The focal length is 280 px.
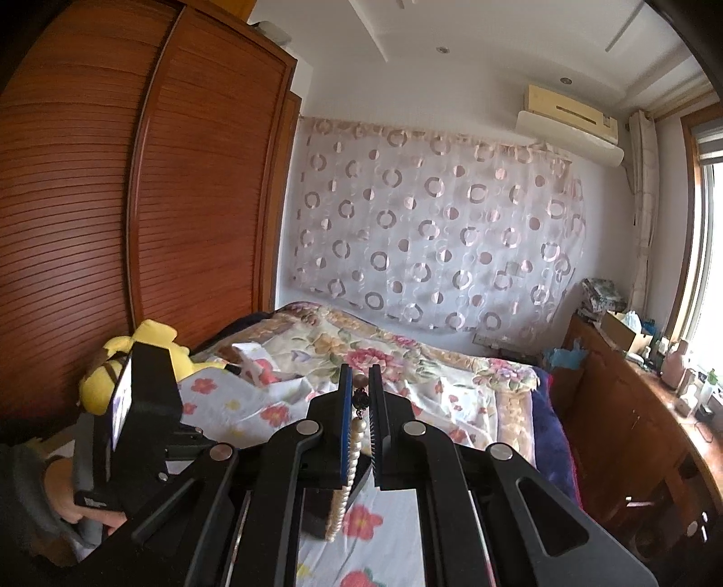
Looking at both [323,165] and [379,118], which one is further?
[323,165]

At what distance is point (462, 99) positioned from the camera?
1535 mm

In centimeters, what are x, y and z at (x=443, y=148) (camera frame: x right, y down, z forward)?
(58.5, -110.9, 169.0)

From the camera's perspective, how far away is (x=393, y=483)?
0.064 m

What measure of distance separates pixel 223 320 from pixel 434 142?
1.769 meters

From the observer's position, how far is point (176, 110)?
1.950 ft

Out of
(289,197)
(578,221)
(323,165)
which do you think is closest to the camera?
(578,221)

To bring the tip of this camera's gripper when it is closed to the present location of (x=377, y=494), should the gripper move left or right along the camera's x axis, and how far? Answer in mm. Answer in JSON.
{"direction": "right", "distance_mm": 23}

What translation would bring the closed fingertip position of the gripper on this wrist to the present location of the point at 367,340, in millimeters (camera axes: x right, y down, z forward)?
(31, 136, 1214)

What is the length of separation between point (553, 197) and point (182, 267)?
2.192m

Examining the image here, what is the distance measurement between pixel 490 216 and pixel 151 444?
2.023 metres

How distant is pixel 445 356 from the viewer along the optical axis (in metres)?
1.292

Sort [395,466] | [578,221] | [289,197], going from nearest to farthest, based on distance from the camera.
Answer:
[395,466] < [578,221] < [289,197]

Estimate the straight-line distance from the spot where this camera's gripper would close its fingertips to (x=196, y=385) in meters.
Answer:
0.484

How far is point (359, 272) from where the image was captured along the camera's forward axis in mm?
2146

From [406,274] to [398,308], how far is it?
27.2 centimetres

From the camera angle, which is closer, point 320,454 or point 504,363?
point 320,454

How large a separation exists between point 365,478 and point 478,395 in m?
0.847

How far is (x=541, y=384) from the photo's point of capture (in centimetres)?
107.7

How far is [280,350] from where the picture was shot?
3.535 ft

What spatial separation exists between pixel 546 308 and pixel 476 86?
5.740ft

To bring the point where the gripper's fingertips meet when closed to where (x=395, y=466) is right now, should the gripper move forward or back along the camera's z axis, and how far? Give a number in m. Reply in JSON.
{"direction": "back", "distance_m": 0.063}

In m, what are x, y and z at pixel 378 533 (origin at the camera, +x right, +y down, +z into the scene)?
(0.022, 0.287, 0.261)

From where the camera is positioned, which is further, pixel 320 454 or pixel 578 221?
pixel 578 221

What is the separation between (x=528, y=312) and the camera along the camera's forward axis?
69.14 inches

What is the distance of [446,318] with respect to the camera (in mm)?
2017

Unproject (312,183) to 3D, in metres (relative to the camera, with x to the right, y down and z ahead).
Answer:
(-0.381, -0.975, 2.064)
